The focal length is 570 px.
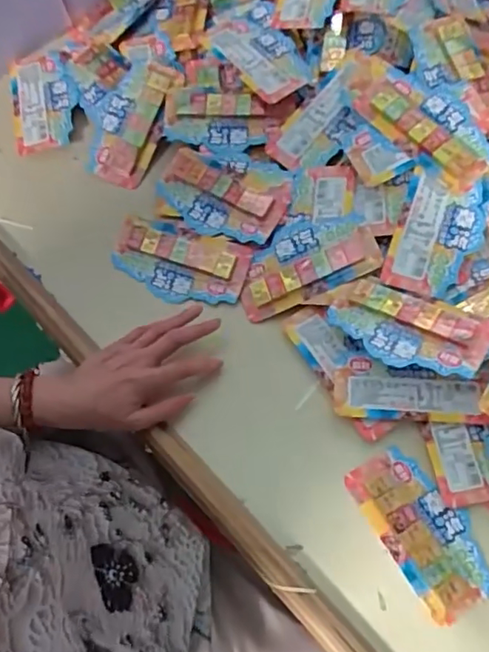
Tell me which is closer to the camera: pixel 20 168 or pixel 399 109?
pixel 399 109

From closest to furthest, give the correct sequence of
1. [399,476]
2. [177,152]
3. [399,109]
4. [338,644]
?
[338,644]
[399,476]
[399,109]
[177,152]

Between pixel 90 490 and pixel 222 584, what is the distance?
16.6cm

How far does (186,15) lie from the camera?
0.702 metres

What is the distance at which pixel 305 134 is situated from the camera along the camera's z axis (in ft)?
1.996

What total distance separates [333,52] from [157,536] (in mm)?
539

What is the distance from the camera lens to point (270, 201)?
594mm

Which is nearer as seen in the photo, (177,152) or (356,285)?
(356,285)

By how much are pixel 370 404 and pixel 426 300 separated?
0.110 metres

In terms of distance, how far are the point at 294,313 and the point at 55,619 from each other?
0.364 meters

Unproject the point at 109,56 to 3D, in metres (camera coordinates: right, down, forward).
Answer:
(-0.164, -0.328, 0.701)

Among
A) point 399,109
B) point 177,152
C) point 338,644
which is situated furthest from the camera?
point 177,152

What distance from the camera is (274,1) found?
0.684m

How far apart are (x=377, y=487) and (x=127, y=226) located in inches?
14.60

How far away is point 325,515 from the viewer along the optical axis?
518 mm

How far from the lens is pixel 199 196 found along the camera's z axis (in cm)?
61.9

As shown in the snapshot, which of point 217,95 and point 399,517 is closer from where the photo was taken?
point 399,517

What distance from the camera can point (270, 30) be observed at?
2.196 feet

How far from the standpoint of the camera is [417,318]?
0.514 m

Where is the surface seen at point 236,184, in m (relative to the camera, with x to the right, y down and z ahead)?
(-0.009, -0.150, 0.607)

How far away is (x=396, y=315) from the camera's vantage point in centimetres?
52.2

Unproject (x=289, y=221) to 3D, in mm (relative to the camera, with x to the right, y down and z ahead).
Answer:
(47, -108, 595)

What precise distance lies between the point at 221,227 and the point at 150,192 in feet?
0.320
